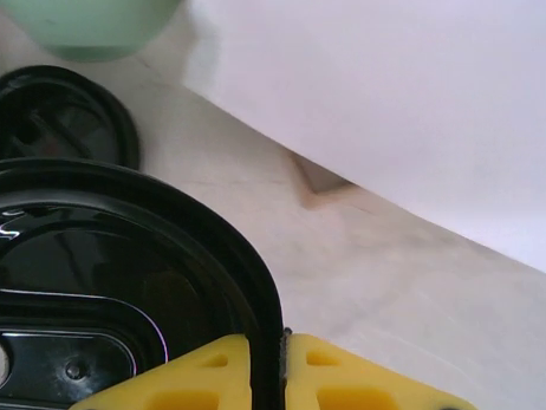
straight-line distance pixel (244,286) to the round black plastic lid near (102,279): 37 mm.
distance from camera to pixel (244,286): 94 mm.
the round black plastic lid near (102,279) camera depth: 108 mm.
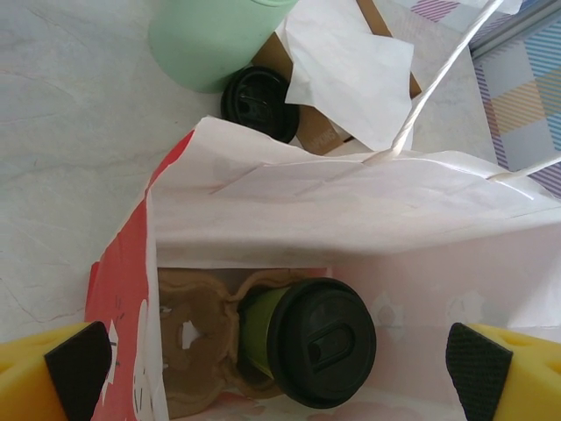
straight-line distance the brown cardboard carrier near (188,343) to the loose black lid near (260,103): 258 mm.
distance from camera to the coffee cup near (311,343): 233 mm.
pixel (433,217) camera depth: 178 mm.
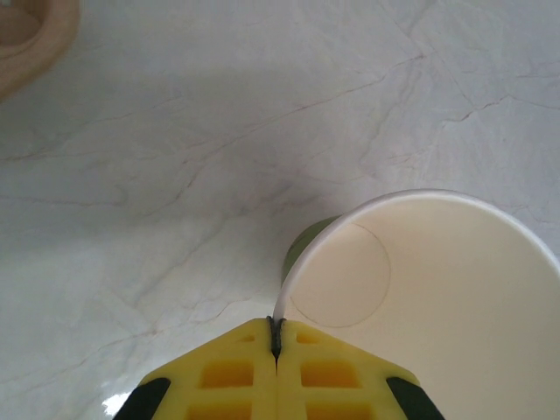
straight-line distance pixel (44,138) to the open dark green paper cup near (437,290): 189 mm.
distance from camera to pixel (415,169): 228 mm.
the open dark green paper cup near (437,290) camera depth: 144 mm.
